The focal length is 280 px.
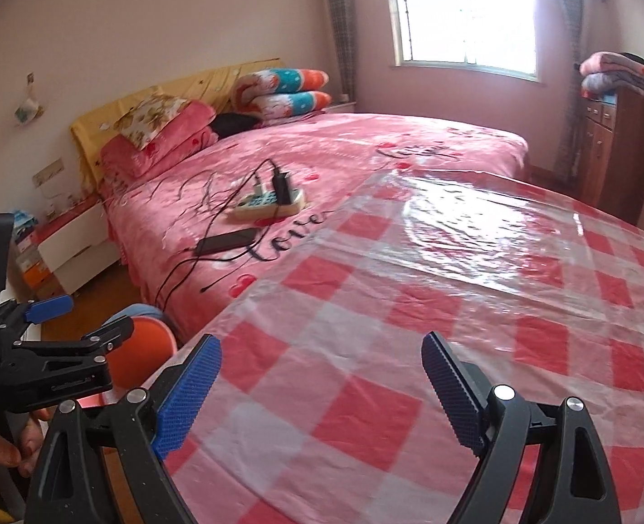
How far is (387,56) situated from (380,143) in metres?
2.046

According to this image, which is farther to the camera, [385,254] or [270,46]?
[270,46]

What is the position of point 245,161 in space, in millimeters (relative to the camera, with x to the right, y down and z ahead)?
(-329, -429, 1110)

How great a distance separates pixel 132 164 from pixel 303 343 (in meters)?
1.485

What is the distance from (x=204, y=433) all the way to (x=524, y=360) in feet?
0.809

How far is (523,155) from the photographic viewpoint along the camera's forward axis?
1.000 meters

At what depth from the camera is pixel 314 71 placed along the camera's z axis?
1.890 metres

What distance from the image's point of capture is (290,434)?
6.22 inches

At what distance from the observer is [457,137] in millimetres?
1069

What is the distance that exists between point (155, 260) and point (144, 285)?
272 millimetres

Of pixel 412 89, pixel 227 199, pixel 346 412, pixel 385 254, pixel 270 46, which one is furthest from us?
pixel 412 89

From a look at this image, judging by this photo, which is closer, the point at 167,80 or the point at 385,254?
the point at 385,254

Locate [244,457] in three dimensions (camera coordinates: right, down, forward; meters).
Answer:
(-0.051, 0.128, 0.145)

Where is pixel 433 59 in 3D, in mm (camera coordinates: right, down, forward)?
(1083, -1982, 2041)

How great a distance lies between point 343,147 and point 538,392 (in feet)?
3.359

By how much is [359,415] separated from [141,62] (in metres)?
2.329

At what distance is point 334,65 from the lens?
2531 millimetres

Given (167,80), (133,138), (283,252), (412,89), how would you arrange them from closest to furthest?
(283,252) → (133,138) → (167,80) → (412,89)

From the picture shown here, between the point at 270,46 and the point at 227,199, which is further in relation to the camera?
the point at 270,46

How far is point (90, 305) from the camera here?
3.915 feet

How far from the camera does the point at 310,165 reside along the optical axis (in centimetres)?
91.7

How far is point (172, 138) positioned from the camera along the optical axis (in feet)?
4.209

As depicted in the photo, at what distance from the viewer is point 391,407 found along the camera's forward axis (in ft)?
0.541
